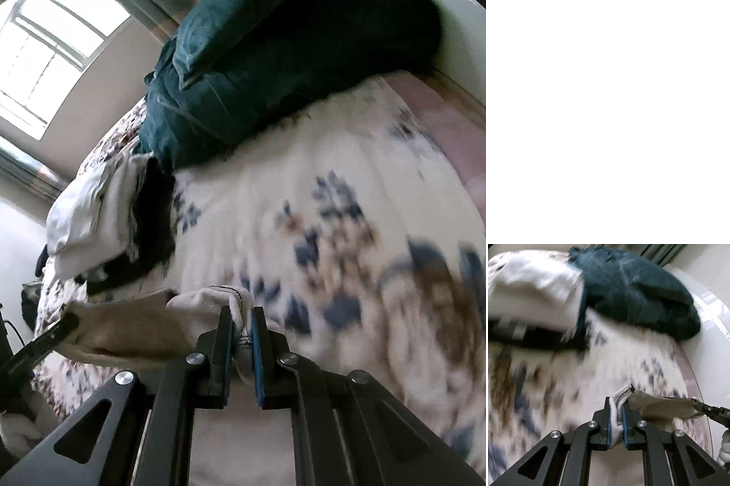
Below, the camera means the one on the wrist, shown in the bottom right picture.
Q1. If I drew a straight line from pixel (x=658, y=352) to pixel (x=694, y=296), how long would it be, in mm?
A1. 690

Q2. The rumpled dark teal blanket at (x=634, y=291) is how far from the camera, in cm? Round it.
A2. 39

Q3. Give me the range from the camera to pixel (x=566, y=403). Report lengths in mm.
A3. 222

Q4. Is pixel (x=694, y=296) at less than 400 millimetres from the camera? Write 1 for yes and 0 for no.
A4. 0

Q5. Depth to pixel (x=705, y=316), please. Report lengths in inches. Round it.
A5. 23

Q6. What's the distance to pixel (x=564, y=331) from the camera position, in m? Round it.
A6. 0.25

